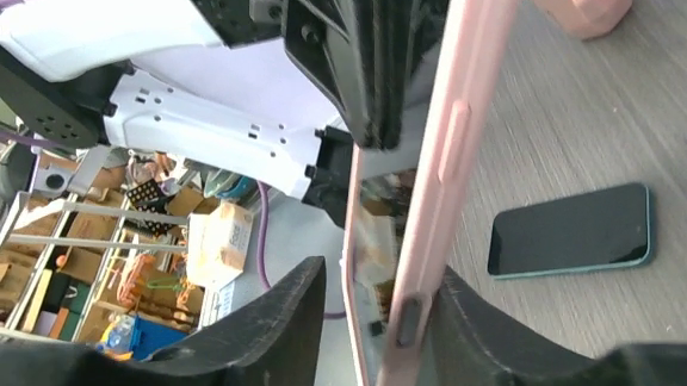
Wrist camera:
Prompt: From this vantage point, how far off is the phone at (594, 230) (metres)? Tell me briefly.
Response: Approximately 0.378 meters.

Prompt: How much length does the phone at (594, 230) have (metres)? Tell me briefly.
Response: I'd put the phone at (594, 230) at 0.143 meters.

